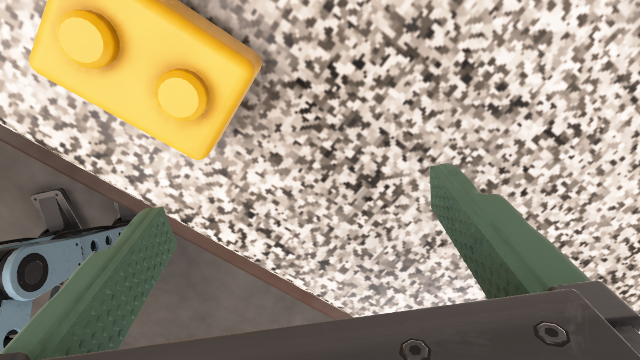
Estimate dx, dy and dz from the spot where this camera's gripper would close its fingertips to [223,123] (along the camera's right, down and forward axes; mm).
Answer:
(-39, -39, 27)

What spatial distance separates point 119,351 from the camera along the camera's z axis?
0.065 m

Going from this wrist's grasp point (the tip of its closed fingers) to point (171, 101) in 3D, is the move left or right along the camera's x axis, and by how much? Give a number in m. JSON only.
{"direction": "left", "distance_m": 0.058}

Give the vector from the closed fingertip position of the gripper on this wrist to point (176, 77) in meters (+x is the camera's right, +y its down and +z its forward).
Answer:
(-0.054, -0.057, 0.007)

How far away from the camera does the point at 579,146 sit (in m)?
0.229

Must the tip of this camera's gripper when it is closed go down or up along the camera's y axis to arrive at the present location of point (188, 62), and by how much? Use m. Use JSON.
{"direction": "up", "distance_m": 0.065}

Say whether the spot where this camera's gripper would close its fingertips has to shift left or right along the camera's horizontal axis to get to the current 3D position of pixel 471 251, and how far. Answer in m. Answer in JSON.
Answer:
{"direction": "right", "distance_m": 0.056}

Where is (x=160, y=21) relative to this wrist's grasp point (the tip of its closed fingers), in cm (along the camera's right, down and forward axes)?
(-6.0, -8.0, 0.5)

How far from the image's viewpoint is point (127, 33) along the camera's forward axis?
158 millimetres

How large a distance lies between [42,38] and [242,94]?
0.291ft

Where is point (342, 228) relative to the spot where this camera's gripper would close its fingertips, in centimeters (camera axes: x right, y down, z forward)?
(2.5, 2.3, 9.9)

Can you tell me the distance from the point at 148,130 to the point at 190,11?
0.206ft

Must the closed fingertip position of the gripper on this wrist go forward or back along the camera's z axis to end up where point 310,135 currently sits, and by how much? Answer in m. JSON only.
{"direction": "forward", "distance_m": 0.070}

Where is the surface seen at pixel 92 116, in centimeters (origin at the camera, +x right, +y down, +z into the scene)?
(-13.5, -3.8, 21.3)

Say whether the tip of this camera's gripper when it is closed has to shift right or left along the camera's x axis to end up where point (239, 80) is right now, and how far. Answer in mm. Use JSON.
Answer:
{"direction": "left", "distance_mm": 29}

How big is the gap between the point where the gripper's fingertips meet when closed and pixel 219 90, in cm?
6.8

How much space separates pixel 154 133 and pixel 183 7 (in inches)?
2.50

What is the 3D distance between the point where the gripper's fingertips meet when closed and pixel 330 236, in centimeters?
10.7

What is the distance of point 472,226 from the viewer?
107 mm

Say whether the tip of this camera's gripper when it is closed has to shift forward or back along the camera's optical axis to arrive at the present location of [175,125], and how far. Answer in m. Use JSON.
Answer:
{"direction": "forward", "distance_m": 0.024}
